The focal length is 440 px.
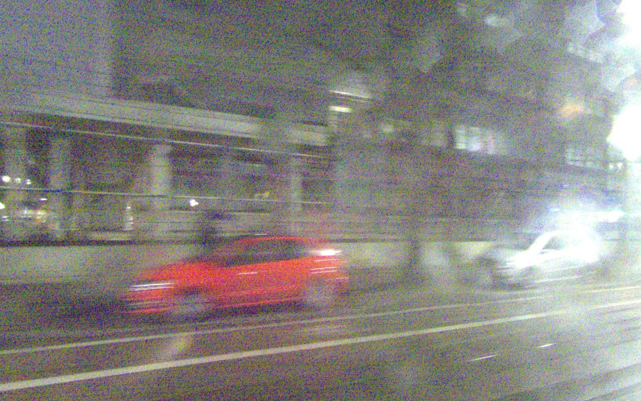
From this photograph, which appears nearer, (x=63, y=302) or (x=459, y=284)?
(x=63, y=302)

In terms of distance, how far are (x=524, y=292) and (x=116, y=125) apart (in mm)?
14693

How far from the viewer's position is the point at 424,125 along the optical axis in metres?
10.3

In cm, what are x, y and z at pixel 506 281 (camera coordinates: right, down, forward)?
(525, 218, 1192)

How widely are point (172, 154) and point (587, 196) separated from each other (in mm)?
32590

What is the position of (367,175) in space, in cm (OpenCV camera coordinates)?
(260, -128, 2379)

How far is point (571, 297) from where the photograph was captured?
9.16 meters

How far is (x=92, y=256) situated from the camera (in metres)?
11.3

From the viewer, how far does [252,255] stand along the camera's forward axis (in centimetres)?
810

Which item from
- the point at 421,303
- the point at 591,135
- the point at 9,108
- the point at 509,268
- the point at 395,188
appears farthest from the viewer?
the point at 395,188

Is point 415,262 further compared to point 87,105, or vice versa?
point 87,105

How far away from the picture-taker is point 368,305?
9.01m

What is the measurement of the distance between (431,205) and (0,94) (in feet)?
71.6

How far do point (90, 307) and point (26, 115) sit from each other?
9.97 m

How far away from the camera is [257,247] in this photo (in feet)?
26.7

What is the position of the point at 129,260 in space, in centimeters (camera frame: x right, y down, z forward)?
(-488, 150, 1163)

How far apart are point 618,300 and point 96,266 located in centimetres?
1209

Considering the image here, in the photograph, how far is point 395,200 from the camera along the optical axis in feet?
87.3

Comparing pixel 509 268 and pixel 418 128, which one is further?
pixel 509 268

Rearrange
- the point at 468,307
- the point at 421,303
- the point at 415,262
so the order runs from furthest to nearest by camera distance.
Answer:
the point at 415,262 → the point at 421,303 → the point at 468,307

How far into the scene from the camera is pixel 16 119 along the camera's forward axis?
15.3 meters

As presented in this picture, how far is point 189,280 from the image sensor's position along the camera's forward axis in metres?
7.52

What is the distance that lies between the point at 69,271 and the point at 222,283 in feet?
17.7
